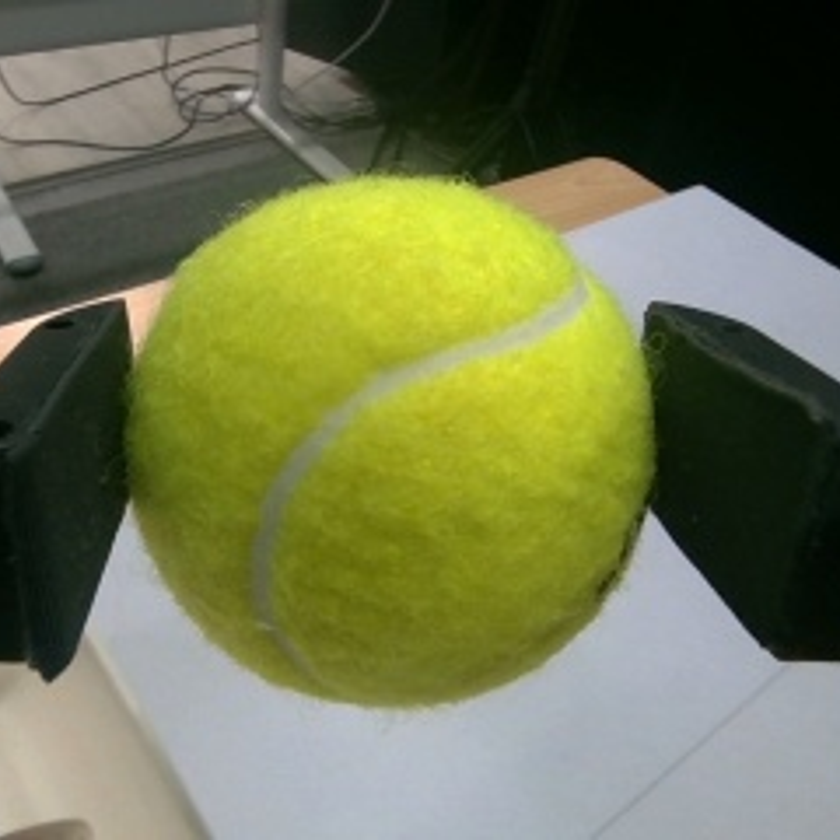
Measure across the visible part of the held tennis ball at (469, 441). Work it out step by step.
True size: about 6.6 cm
Edges: (131, 441), (652, 441)
Size in the image = 652 - 131 = 521 px
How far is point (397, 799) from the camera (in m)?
0.278
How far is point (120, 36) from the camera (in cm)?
164.3
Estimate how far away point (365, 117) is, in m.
2.104
